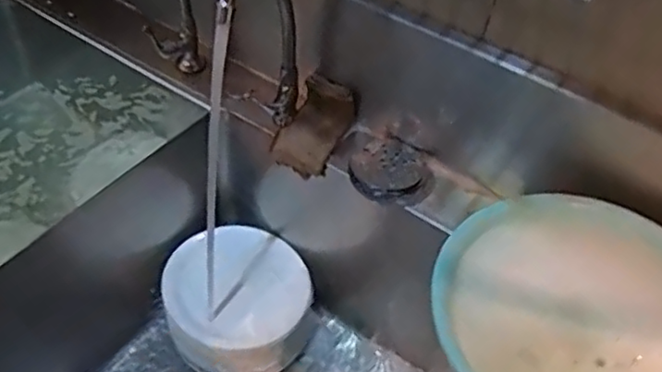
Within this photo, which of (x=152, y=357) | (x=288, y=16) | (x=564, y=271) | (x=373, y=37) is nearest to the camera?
(x=564, y=271)

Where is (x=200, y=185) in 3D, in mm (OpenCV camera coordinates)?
(-213, -1, 1052)

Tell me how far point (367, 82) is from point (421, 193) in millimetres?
221

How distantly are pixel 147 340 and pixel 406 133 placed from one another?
1.840 ft

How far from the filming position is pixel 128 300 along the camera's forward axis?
1031 mm

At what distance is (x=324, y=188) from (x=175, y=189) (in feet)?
0.83

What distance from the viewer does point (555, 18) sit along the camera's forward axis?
0.73 meters

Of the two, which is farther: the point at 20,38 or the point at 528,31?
the point at 20,38

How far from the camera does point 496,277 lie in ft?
2.33

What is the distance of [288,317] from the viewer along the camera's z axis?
1030 mm

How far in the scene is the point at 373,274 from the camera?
1132mm

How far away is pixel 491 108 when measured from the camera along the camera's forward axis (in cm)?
92.2

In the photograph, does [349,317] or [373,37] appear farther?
[349,317]

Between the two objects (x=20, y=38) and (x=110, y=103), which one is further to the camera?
(x=20, y=38)

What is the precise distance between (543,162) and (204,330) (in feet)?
1.87

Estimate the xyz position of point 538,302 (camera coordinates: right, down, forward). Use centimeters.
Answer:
(22.6, 12.7, 70.0)

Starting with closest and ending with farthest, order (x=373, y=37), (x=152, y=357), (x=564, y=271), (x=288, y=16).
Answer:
(x=564, y=271) → (x=288, y=16) → (x=373, y=37) → (x=152, y=357)

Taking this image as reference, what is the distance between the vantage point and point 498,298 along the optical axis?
0.70 meters

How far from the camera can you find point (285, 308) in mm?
1036

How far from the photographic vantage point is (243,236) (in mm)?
1104

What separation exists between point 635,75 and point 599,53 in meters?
0.04

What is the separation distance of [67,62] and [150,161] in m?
0.36

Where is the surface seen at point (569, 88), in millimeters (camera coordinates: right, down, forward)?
(280, -115, 762)
